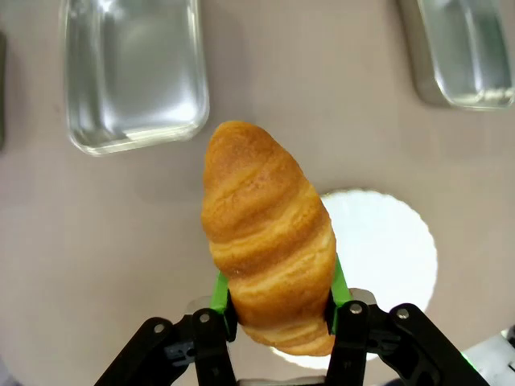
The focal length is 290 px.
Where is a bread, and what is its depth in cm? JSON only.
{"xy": [267, 223], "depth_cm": 11.0}
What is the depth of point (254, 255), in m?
0.111
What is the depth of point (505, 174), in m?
0.296
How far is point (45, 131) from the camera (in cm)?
26.1
